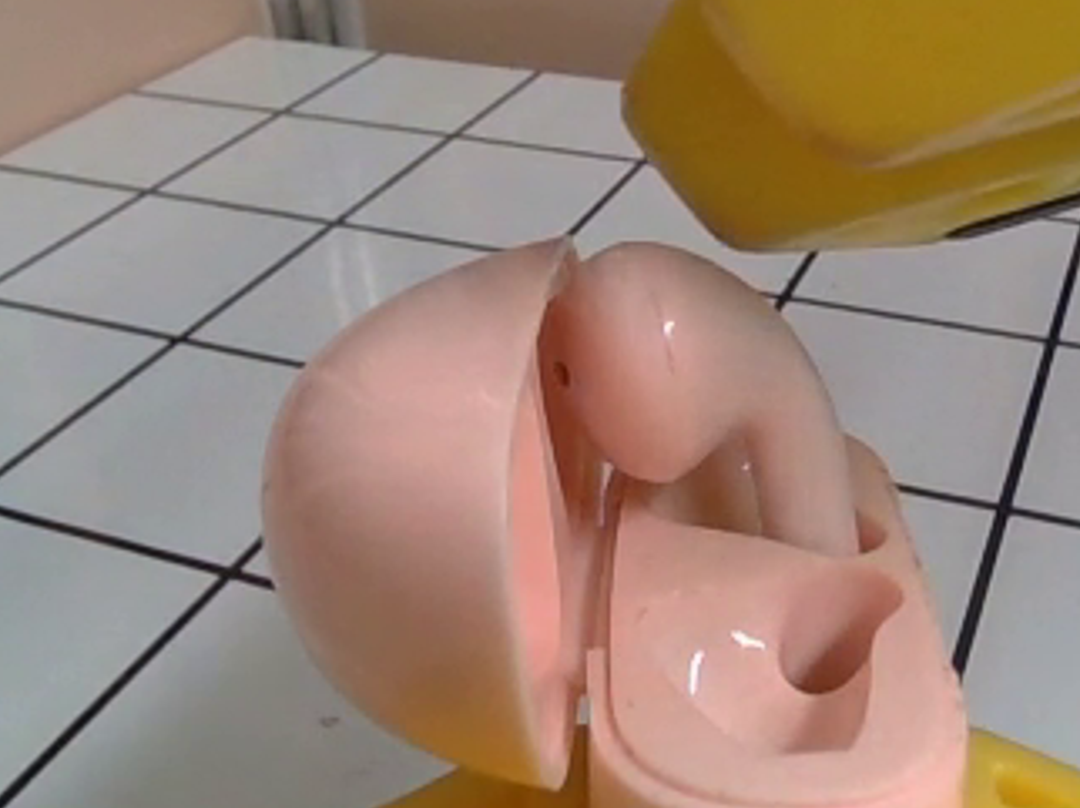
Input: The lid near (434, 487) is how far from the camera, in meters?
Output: 0.070 meters
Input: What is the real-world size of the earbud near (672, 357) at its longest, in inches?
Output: 0.8 inches
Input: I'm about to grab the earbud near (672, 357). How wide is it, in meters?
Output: 0.013 meters
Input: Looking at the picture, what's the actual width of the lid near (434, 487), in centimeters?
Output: 2.0 centimeters
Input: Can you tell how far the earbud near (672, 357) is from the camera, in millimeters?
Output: 81 millimeters
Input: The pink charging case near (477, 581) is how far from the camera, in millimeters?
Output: 70 millimeters
